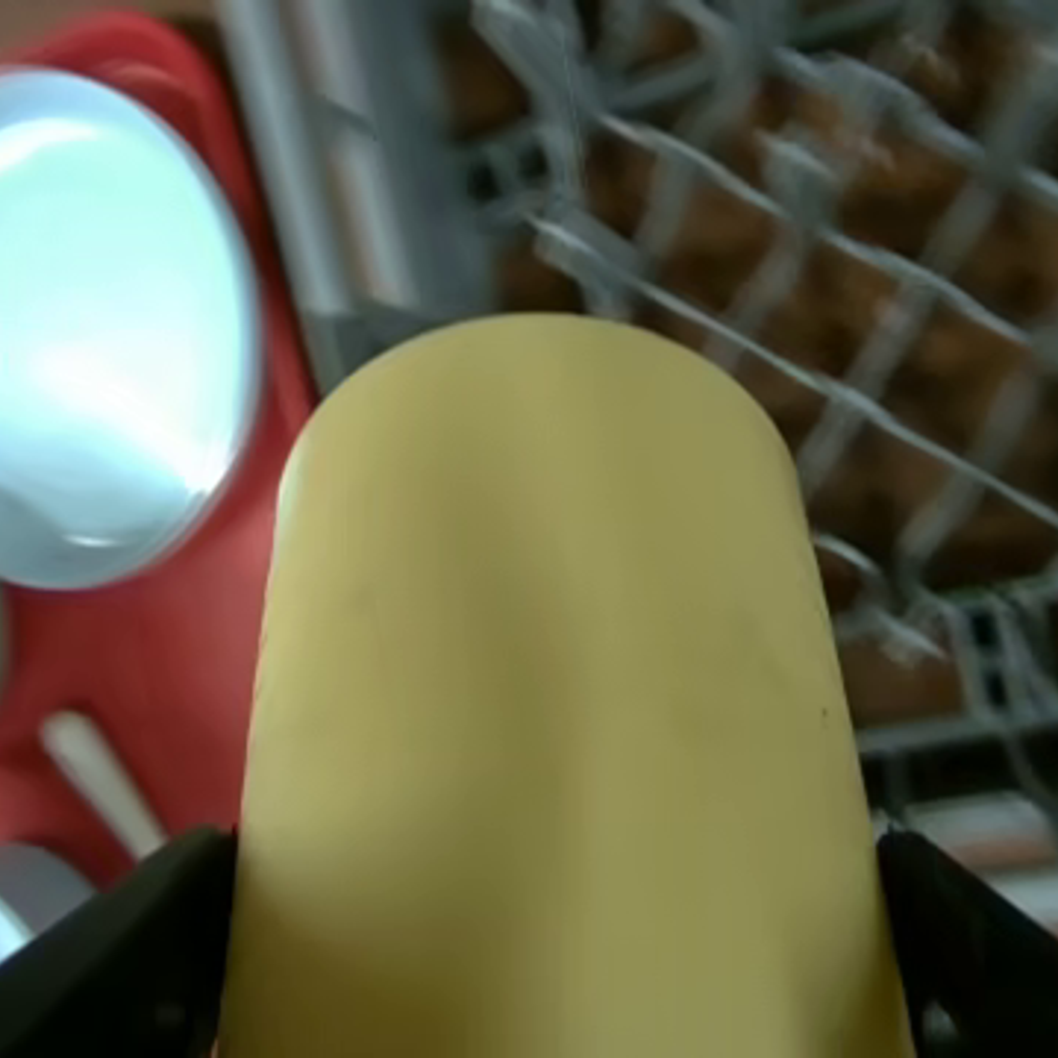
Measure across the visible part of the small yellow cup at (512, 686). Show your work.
Real size: about 5.8 cm
Opposite edges: (257, 686), (841, 686)
Size in the image = 841 - 257 = 584 px
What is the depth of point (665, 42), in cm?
28.0
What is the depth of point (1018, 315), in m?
0.262
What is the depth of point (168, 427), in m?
0.354
